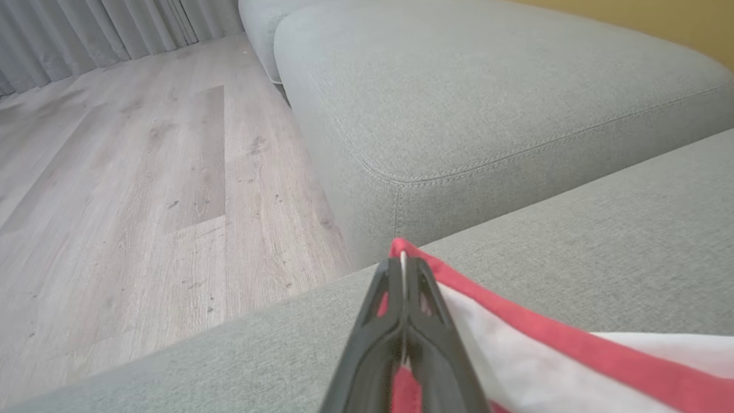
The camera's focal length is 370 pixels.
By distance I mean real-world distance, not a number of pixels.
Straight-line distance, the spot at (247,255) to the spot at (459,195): 62cm.
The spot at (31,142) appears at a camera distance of 185cm.
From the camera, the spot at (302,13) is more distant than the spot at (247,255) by 27cm.
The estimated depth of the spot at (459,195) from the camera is 38cm.
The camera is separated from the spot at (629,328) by 16cm.
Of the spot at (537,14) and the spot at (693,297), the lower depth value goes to the spot at (693,297).
